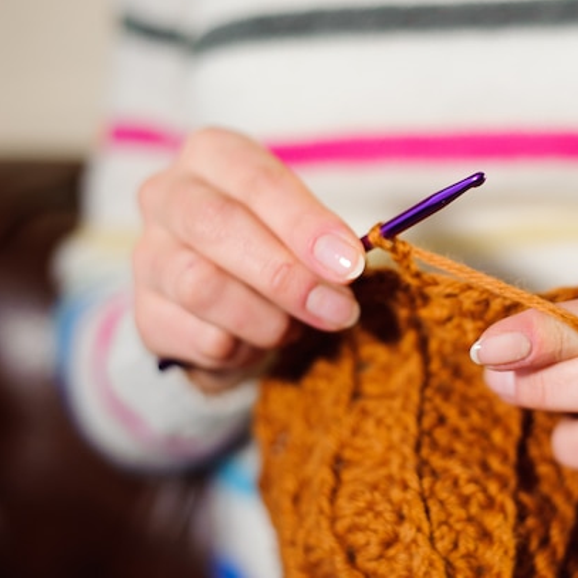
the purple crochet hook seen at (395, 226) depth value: 40.7 cm
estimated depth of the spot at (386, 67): 56.2 cm
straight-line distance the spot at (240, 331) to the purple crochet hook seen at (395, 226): 8.7 cm
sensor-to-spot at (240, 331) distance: 45.7 cm
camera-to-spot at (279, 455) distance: 47.1 cm
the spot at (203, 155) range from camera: 46.7 cm
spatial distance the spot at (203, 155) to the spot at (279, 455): 12.0 cm
